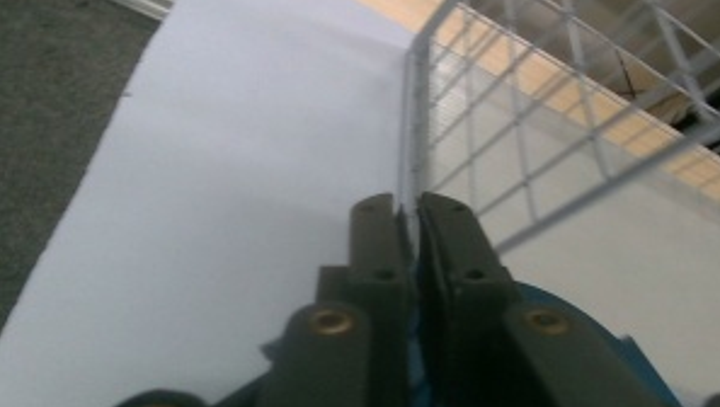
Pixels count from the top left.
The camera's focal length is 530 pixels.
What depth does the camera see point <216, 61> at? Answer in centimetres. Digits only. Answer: 21.8
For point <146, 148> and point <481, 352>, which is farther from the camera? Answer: point <146, 148>
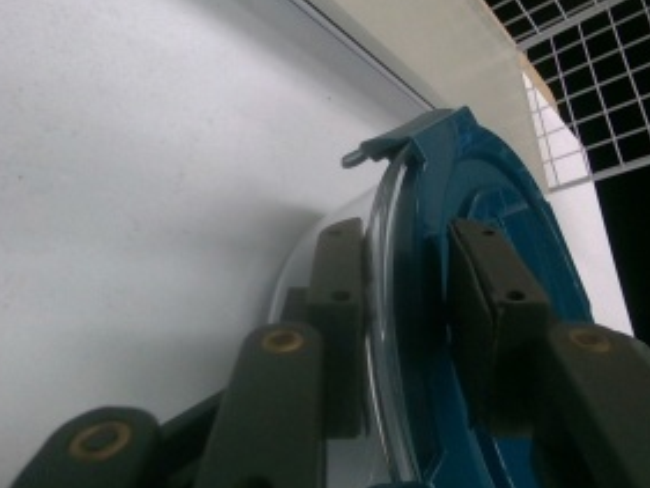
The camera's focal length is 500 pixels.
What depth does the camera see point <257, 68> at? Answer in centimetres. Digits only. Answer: 18.6
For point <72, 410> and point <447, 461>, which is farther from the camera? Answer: point <72, 410>
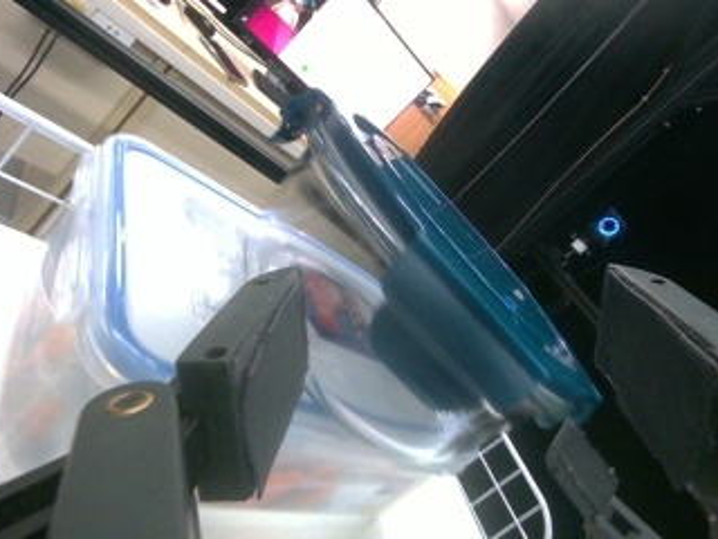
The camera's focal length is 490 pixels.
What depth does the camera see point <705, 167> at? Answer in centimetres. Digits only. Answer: 118.5
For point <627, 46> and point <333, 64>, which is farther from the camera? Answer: point <333, 64>
